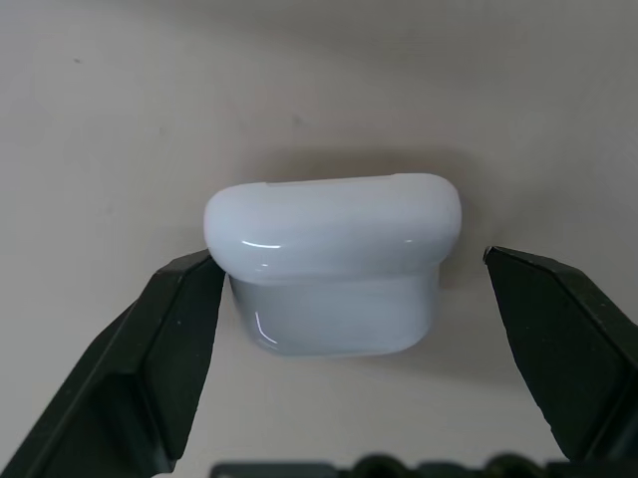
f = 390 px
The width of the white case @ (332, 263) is 44 mm.
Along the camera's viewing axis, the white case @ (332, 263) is 76 mm out.
